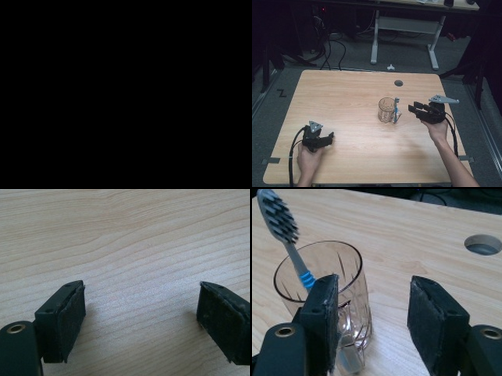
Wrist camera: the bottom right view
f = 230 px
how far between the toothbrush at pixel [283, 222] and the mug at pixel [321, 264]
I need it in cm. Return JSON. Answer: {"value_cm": 11.5}
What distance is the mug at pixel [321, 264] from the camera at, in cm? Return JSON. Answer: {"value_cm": 23.2}
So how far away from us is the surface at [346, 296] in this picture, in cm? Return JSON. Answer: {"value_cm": 17.7}
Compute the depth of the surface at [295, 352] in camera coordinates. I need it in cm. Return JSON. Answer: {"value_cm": 6.1}
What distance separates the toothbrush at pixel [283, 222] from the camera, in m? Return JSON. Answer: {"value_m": 0.118}
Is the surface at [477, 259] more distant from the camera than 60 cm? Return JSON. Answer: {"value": false}
